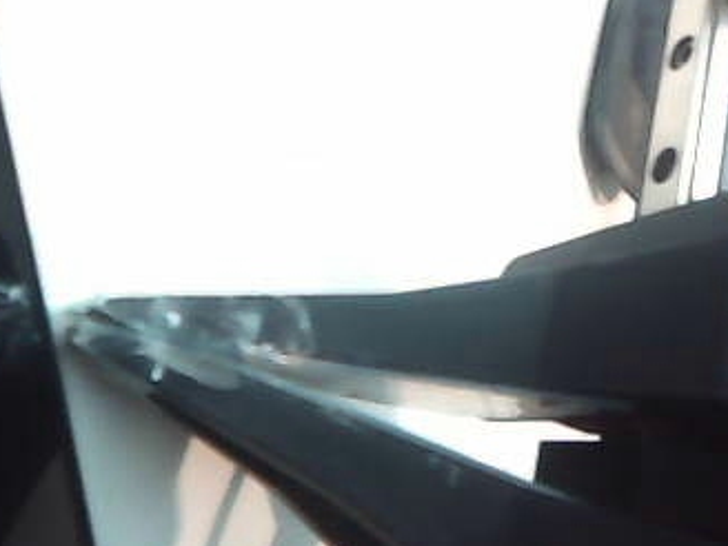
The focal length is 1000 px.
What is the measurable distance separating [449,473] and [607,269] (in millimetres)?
35

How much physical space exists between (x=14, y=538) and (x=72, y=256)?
0.118 feet

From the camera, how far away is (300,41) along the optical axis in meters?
0.157

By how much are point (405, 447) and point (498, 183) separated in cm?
14.1

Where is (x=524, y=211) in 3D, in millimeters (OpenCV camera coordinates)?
(43, -17, 276)

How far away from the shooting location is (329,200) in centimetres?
17.9

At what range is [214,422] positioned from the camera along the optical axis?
0.407 ft

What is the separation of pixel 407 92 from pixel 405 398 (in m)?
0.074

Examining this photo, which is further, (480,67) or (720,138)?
(480,67)

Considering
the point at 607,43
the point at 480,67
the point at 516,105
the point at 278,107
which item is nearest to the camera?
the point at 278,107

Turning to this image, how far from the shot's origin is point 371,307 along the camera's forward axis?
126mm

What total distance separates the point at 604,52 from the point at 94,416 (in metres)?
0.210

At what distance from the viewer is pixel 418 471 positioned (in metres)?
0.122

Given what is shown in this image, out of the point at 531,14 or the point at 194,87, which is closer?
the point at 194,87

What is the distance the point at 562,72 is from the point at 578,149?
35 millimetres

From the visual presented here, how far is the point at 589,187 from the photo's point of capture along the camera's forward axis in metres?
0.326

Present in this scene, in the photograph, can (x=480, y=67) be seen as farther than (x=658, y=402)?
Yes

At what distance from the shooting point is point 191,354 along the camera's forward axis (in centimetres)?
12.0

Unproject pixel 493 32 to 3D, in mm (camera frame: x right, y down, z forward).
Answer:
(29, -54, 227)

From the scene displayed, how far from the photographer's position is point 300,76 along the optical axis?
16.0cm

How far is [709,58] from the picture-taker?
17.6 cm

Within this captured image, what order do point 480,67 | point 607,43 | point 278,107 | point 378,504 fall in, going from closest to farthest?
point 378,504 < point 278,107 < point 480,67 < point 607,43

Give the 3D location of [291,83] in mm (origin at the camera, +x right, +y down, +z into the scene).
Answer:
(-11, -30, 158)
